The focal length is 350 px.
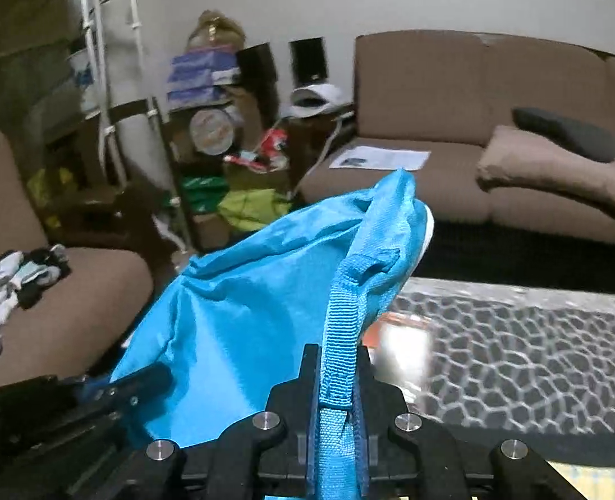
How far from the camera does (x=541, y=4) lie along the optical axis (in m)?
1.031

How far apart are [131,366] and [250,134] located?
5.215 feet

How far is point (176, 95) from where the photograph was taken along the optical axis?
1548 millimetres

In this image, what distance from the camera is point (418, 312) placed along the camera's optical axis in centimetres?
51.3

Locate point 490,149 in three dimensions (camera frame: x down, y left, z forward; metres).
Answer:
(-0.318, -0.558, 0.932)

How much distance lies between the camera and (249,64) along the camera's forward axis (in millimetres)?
1492

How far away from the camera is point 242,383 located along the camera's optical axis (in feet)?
0.614

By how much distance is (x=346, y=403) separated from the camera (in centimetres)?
10.3

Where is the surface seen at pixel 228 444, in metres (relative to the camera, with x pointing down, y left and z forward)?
(0.047, 0.020, 0.073)

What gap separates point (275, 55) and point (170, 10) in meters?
0.770

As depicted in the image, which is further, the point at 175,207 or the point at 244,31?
the point at 244,31

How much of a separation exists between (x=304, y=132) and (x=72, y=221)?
832 mm

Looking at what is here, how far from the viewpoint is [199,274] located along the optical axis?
0.241m

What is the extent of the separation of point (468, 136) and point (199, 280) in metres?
1.390

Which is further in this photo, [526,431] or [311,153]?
[311,153]

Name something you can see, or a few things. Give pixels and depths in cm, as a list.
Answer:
- brown sofa (538, 76): 108.9 cm
- bag (240, 317): 21.2 cm

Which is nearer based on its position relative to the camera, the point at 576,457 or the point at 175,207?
the point at 576,457

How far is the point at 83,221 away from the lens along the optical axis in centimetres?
91.8
